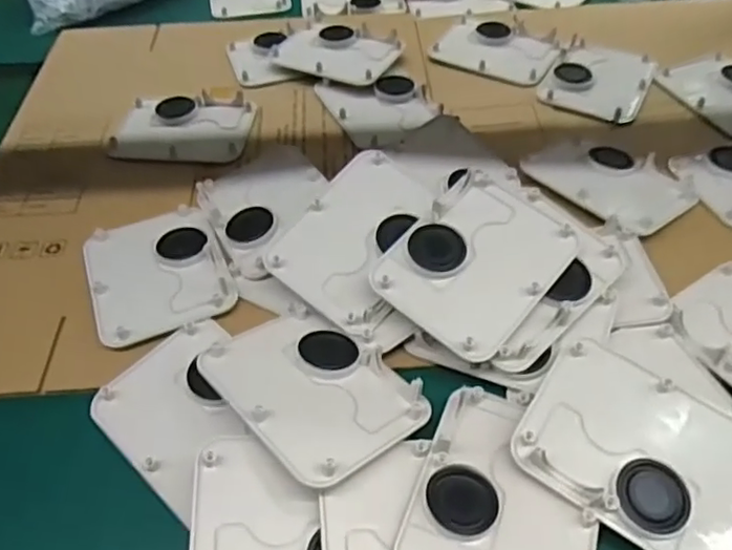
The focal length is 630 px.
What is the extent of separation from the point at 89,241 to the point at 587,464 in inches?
15.66

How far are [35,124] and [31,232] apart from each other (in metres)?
0.156

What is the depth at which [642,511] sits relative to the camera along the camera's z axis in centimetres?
33.3

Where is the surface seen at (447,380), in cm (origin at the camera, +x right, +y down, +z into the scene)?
(5.3, 6.9, 40.9)

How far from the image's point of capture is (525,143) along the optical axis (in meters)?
0.576

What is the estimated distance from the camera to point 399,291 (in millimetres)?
409

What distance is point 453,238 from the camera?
16.69 inches

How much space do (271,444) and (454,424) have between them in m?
0.111

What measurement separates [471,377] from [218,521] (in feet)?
0.587

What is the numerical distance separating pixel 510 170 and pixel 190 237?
0.889 feet

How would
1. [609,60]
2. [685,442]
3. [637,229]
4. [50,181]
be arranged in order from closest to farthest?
[685,442], [637,229], [50,181], [609,60]

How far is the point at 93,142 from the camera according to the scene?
608 mm

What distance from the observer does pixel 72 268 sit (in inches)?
19.11

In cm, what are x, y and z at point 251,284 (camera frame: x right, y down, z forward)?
(-8.5, 0.7, 46.4)

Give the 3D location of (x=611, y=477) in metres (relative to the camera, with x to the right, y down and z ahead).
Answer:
(0.135, 0.111, 0.343)

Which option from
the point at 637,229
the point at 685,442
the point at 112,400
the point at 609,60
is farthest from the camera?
the point at 609,60

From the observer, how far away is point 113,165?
57.5 centimetres

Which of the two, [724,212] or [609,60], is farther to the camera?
[609,60]

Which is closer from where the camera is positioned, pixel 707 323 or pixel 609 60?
pixel 707 323

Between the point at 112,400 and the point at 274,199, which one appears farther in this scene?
the point at 274,199

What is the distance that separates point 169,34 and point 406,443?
575 millimetres

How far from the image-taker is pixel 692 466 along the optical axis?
0.354m

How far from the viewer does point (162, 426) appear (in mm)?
394
